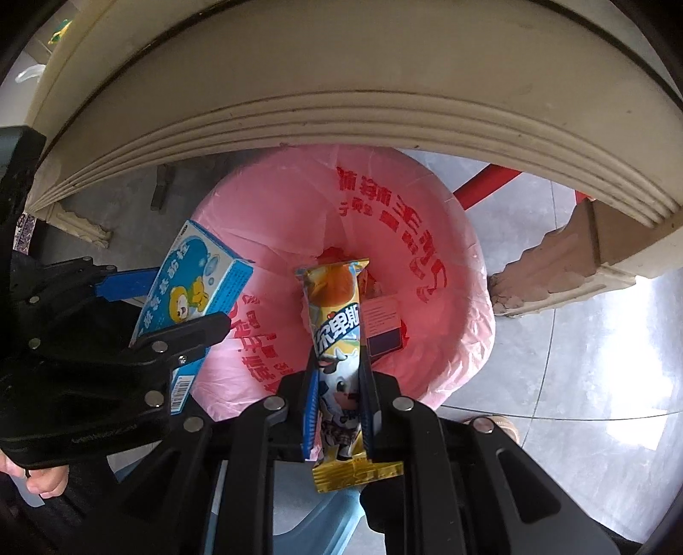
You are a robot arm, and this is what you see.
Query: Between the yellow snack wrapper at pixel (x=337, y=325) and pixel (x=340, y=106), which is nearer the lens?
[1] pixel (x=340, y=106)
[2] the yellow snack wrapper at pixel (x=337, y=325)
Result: 1
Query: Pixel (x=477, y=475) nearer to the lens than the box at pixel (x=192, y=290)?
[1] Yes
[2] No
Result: 1
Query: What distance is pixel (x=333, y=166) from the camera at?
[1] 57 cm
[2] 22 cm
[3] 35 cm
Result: 2
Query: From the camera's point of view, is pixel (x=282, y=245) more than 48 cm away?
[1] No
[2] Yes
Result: 1
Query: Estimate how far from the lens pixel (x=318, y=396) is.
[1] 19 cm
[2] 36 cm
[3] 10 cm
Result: 3
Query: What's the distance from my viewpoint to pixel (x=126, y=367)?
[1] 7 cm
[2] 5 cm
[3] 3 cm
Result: 1
